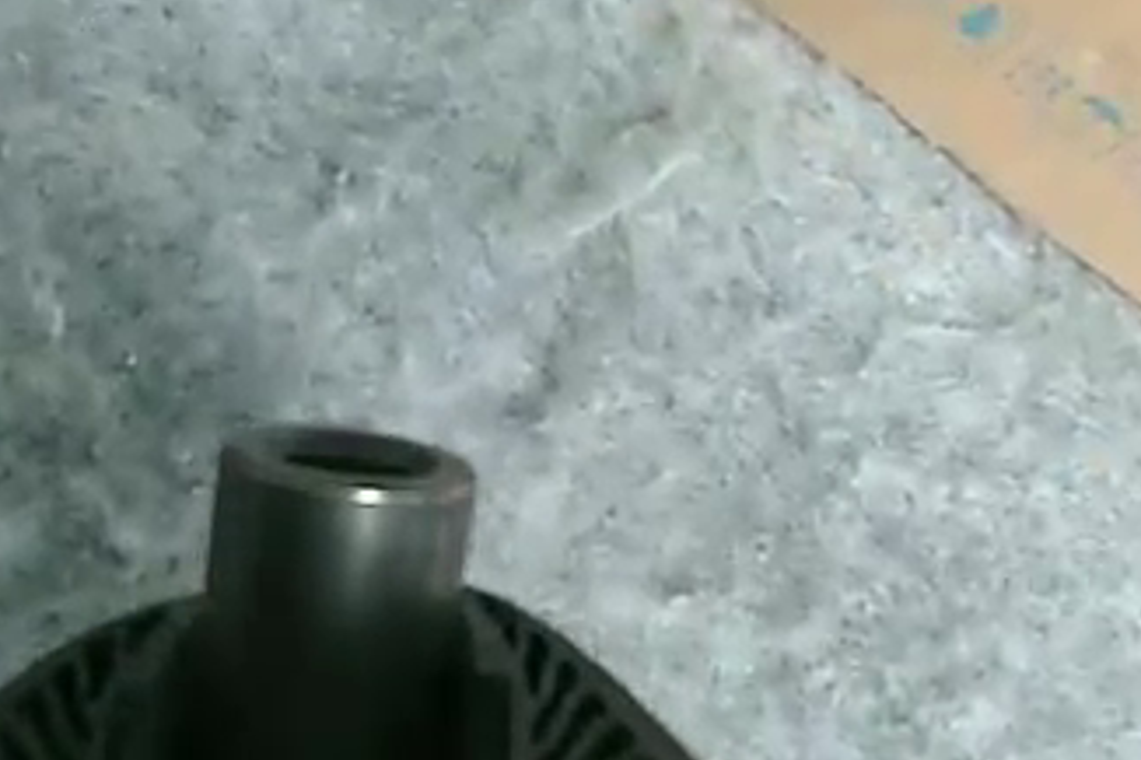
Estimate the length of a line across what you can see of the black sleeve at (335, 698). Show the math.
Physical size ≈ 2.2 cm
Opposite edges: (171, 689), (468, 706)
Size in pixels = sqrt((468 - 171)^2 + (706 - 689)^2) = 297 px
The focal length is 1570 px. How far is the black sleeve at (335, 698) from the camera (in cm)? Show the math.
Distance from the camera = focal length * physical size / size in pixels = 1570 * 2.2 / 297 = 11.6 cm
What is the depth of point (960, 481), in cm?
23.0
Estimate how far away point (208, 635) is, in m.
0.116
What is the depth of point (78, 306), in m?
0.196
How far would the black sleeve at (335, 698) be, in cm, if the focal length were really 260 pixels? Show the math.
Distance from the camera = focal length * physical size / size in pixels = 260 * 2.2 / 297 = 1.9 cm
